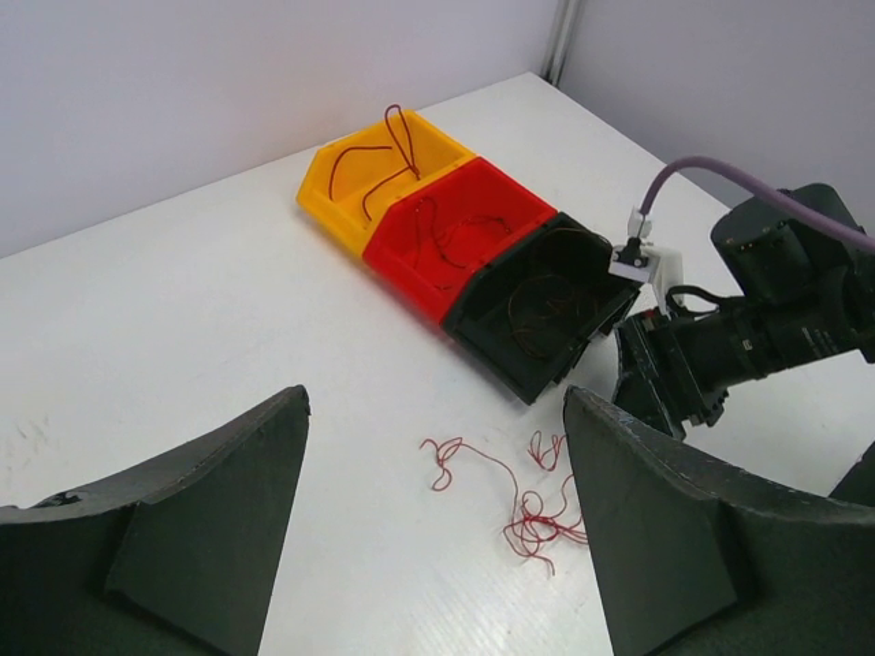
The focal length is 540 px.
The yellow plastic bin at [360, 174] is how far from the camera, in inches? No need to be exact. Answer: About 26 in.
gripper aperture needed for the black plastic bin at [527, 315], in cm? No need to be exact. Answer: About 12 cm.
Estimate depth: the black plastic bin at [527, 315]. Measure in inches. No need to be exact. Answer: About 23 in.
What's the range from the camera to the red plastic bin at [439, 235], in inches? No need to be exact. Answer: About 25 in.
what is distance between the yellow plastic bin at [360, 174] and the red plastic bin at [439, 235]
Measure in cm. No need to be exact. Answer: About 13 cm.
